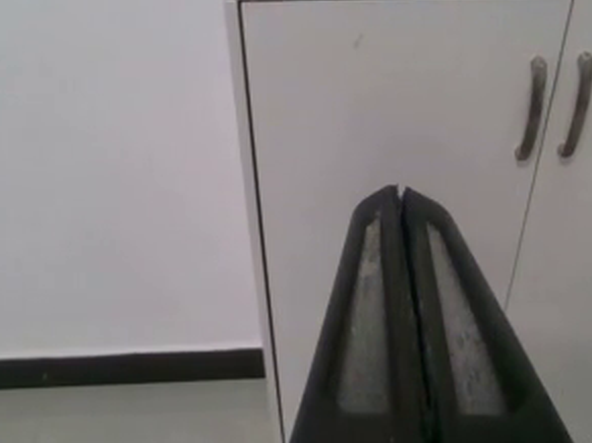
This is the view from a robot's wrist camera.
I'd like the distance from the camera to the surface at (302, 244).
Roughly 585 mm.
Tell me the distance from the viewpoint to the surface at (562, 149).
Roughly 534 mm.
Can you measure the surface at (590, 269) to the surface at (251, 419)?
Roughly 616 mm.
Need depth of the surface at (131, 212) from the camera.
Roughly 906 mm.
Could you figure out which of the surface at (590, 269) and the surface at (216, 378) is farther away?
The surface at (216, 378).
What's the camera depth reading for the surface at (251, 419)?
Roughly 1052 mm.
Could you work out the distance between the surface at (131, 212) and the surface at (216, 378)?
Roughly 348 mm.
